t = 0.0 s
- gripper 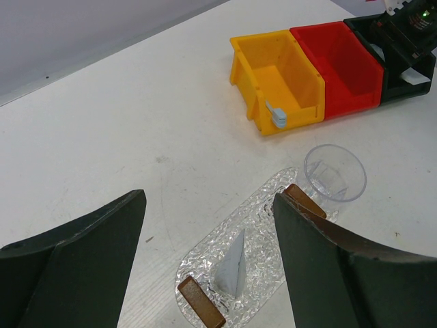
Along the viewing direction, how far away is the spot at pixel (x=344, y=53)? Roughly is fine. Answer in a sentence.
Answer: The spot at pixel (x=344, y=53) sits about 527 millimetres away.
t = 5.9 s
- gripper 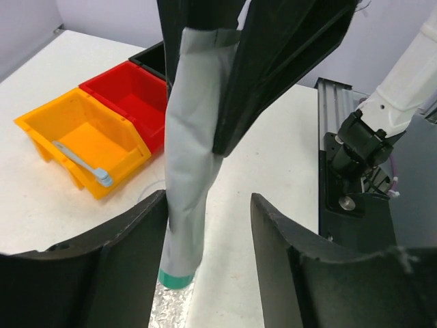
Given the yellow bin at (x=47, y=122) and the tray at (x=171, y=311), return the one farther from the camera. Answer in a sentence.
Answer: That's the yellow bin.
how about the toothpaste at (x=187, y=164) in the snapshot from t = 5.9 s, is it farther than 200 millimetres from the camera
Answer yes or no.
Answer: no
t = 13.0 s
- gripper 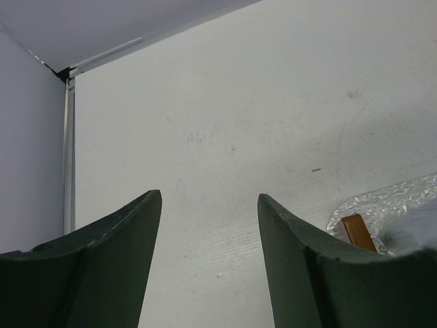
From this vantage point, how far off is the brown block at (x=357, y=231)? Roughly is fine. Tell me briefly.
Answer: Approximately 258 millimetres.
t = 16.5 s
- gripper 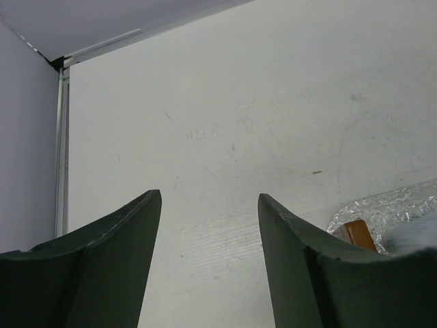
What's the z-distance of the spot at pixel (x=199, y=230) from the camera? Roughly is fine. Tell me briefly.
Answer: 376 millimetres from the camera.
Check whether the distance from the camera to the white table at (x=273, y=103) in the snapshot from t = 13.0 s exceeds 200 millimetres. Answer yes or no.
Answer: yes
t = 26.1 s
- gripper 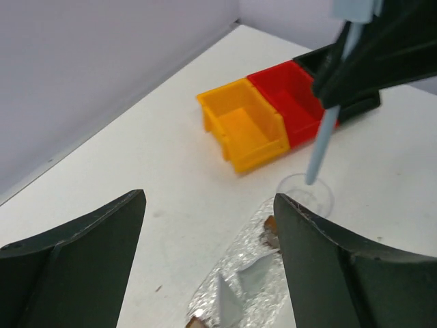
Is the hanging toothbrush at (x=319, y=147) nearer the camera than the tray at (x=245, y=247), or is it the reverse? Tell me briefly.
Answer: The hanging toothbrush.
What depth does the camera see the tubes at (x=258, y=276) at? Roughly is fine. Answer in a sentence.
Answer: The camera is 424 millimetres from the tubes at (x=258, y=276).
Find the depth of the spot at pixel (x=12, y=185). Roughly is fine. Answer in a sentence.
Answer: Its depth is about 550 millimetres.
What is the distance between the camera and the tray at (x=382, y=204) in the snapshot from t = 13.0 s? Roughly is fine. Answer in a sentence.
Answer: The tray at (x=382, y=204) in the snapshot from t = 13.0 s sits about 330 millimetres away.
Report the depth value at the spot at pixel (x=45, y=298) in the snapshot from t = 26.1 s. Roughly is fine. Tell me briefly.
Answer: Around 67 millimetres.
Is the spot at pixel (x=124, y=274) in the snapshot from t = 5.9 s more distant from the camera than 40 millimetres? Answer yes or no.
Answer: yes
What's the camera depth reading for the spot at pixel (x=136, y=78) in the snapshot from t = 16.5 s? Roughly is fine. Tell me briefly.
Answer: About 499 millimetres.
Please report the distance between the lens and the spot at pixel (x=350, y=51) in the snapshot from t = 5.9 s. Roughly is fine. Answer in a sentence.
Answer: It's 649 millimetres away.
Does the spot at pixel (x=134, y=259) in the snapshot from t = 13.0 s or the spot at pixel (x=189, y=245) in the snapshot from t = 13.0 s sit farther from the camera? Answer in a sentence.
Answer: The spot at pixel (x=189, y=245) in the snapshot from t = 13.0 s is more distant.
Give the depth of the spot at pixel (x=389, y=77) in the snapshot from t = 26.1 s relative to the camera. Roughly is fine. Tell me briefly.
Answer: About 162 millimetres from the camera.
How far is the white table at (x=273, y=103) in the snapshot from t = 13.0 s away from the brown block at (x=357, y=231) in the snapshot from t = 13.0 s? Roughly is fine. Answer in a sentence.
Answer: That's roughly 236 millimetres.
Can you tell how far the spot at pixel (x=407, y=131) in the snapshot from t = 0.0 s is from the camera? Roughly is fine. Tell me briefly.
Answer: About 509 millimetres from the camera.
